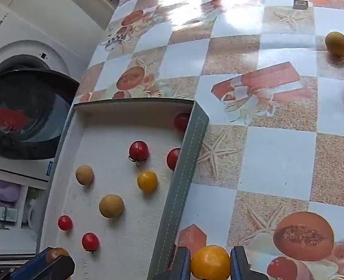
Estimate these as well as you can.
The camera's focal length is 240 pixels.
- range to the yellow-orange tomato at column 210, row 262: 0.103 meters
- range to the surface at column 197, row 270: 0.104 meters
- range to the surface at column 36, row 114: 0.952 meters
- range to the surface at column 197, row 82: 0.275 meters
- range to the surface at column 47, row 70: 0.548 meters
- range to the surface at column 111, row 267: 0.240 meters
